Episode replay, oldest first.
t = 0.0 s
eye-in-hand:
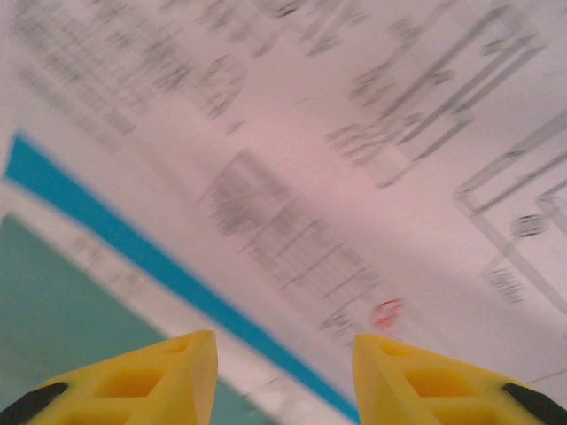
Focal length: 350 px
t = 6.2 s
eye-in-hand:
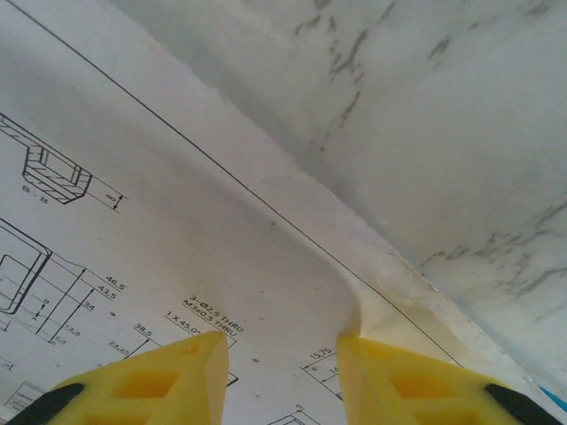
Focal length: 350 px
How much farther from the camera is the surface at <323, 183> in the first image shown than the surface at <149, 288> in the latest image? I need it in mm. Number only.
53
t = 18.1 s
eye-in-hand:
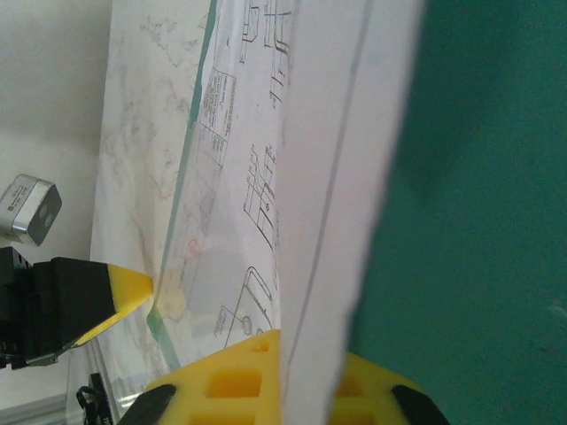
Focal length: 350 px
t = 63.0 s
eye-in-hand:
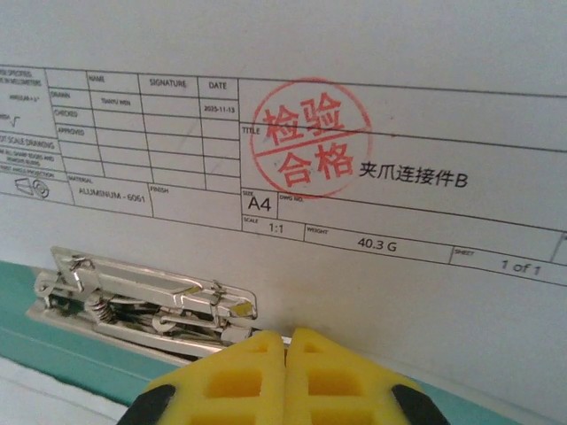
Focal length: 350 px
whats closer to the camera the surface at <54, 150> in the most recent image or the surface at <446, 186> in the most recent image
surface at <446, 186> in the most recent image
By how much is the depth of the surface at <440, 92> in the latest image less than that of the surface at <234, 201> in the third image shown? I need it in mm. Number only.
110
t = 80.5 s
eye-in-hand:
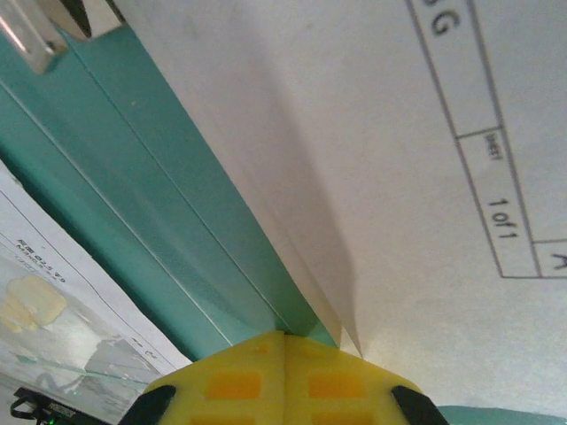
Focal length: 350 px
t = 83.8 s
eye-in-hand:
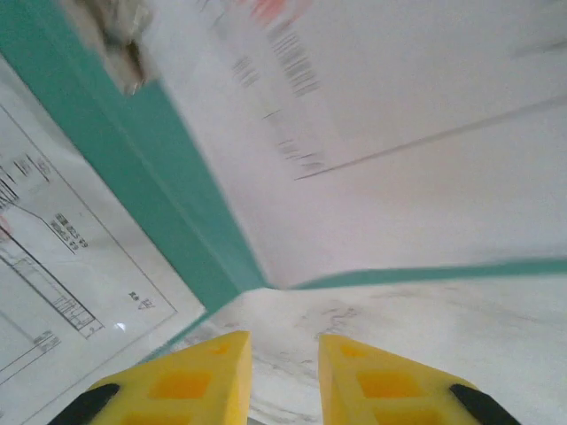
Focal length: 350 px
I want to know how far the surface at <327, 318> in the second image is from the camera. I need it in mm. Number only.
84
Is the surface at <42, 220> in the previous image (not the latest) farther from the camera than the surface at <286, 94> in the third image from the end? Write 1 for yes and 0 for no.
1
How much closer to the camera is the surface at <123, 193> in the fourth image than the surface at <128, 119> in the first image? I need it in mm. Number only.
66
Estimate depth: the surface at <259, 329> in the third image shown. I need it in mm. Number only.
155
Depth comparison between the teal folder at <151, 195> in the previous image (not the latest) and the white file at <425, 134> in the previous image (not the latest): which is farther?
teal folder
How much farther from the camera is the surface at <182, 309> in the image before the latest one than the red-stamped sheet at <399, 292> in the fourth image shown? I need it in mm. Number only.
21
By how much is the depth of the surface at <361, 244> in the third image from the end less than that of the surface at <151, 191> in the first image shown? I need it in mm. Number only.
94
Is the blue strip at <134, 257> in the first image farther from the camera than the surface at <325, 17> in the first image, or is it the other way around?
blue strip at <134, 257> in the first image
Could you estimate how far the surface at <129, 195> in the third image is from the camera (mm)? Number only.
334
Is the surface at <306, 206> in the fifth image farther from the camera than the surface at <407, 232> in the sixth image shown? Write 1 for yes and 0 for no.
0
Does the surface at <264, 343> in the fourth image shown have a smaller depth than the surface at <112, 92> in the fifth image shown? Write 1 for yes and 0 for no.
0
